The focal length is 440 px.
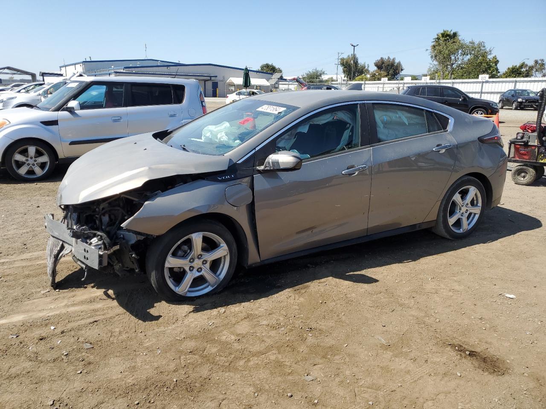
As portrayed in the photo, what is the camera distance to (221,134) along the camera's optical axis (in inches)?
167

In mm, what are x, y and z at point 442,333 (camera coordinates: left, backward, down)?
(-1288, -3324, 984)

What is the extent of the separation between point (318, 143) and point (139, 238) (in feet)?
6.03

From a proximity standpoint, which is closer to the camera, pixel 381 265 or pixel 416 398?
pixel 416 398

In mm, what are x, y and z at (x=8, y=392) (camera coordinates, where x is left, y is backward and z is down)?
(1570, -2600, 1116)

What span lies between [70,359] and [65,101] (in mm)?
6485

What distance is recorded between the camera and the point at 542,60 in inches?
2749

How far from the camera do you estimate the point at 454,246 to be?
505 centimetres

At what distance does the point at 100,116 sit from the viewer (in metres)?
8.32

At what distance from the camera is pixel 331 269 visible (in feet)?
14.1

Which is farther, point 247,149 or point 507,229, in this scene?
point 507,229

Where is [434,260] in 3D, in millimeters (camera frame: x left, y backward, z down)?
(-1720, -4660, 593)

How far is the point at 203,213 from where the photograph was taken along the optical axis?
11.4ft

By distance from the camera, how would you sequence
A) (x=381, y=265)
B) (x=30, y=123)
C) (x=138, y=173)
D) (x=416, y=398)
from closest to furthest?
(x=416, y=398), (x=138, y=173), (x=381, y=265), (x=30, y=123)

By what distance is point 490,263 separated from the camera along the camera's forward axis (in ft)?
15.1

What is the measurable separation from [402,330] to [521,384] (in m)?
0.84

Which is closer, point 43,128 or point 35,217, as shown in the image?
point 35,217

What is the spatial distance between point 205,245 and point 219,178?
0.58m

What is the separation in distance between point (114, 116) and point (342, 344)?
6.90 meters

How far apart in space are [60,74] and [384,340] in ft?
118

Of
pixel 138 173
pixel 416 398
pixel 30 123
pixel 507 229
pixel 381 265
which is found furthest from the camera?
pixel 30 123

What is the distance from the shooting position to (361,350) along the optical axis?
122 inches

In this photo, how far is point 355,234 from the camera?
4.38 m
